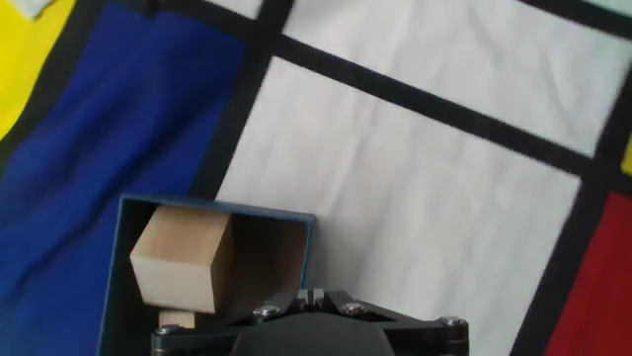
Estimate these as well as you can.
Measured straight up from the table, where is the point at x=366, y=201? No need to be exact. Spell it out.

Zero centimetres.

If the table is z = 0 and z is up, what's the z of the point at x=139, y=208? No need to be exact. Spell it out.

Five centimetres.

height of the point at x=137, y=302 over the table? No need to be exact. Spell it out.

Three centimetres.

